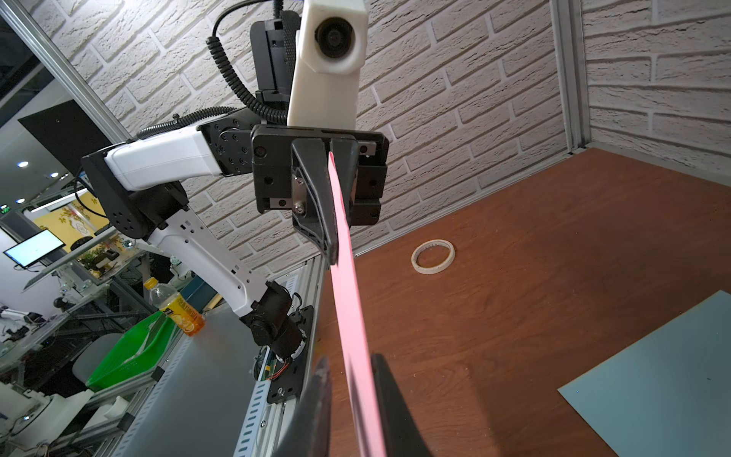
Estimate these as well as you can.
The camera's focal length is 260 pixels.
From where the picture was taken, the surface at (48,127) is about 25.6 inches away.
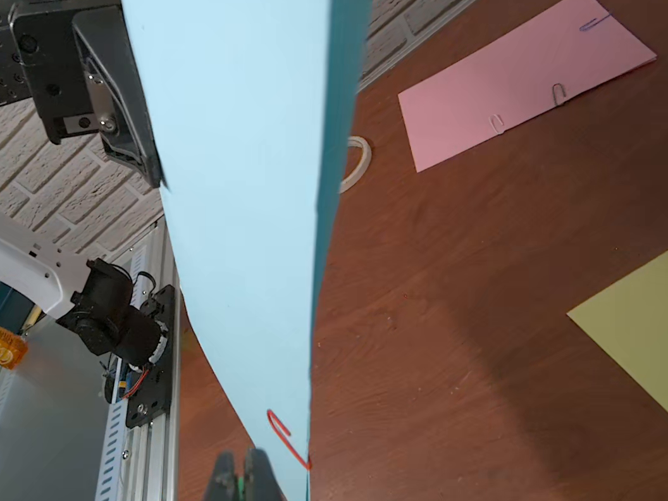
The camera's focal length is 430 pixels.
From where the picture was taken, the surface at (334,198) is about 2.4 inches away.
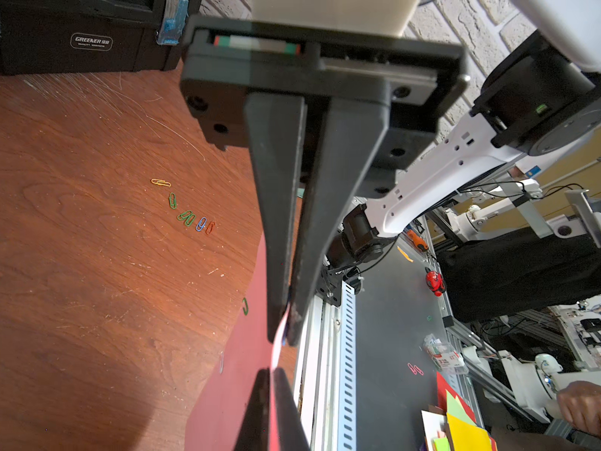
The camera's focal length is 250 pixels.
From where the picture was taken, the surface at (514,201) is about 27.5 inches away.
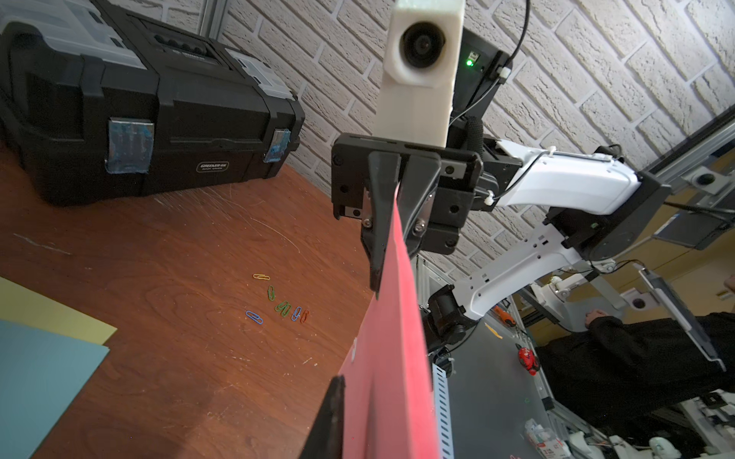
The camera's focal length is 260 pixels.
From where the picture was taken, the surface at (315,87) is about 25.1 inches away.
